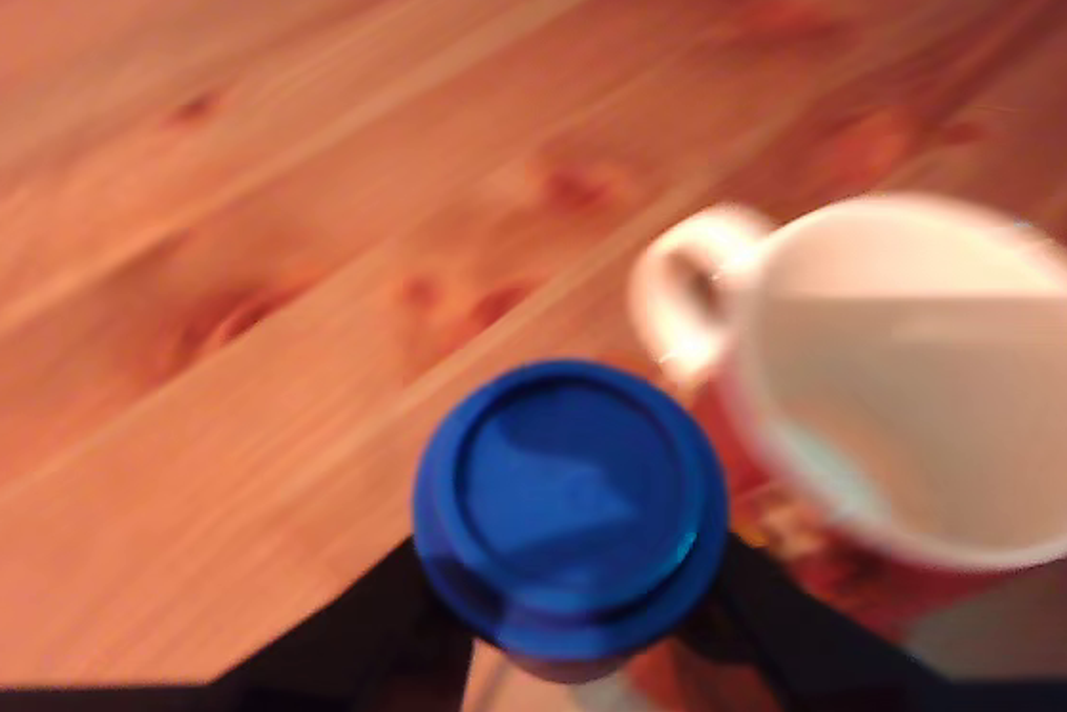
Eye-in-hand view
(1) Give me the width of the cup near 573,501, please.
Solution: roughly 3.4 cm
